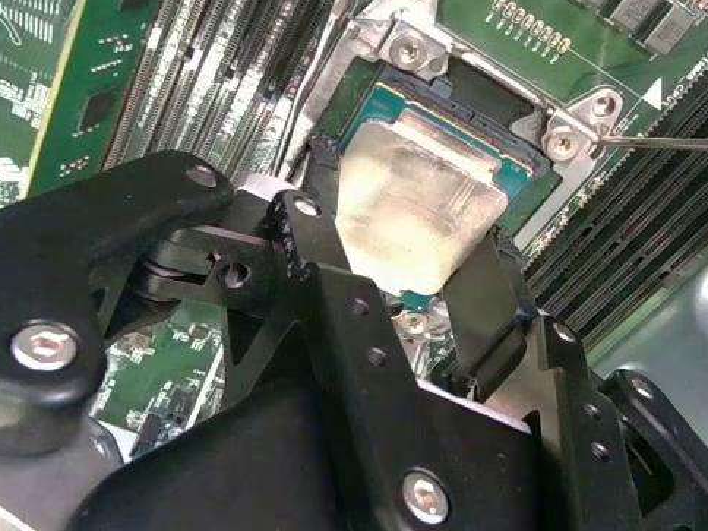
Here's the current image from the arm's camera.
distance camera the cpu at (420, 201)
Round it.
14 cm from the camera.
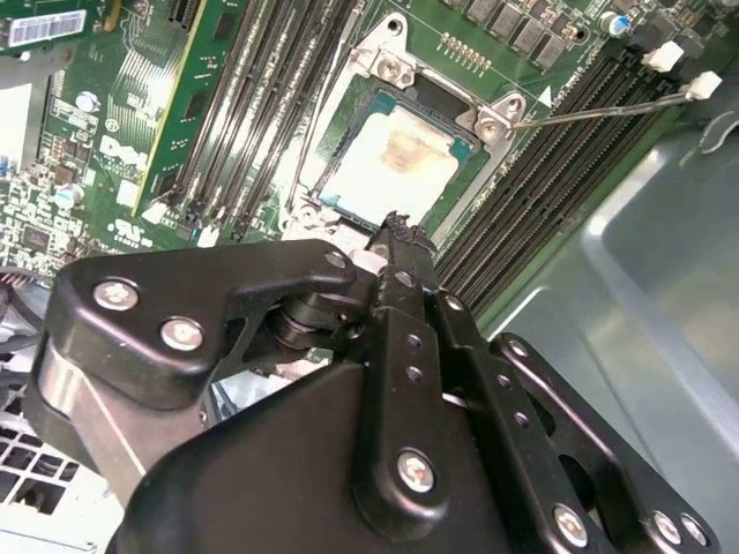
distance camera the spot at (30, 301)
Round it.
24 cm from the camera.
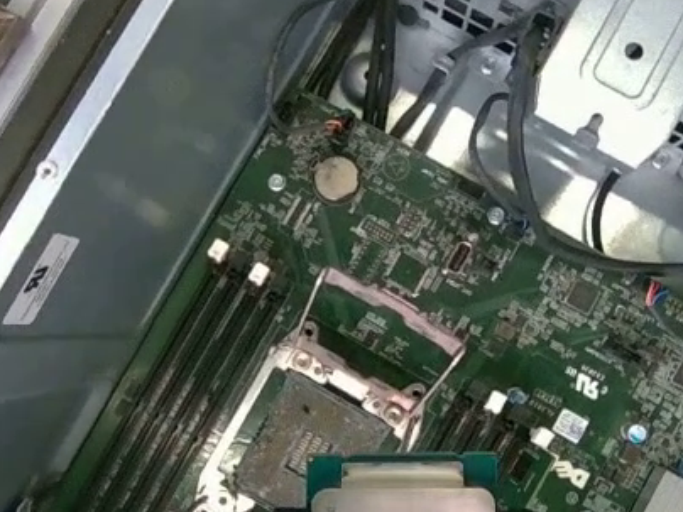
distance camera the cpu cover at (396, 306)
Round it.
30 cm from the camera.
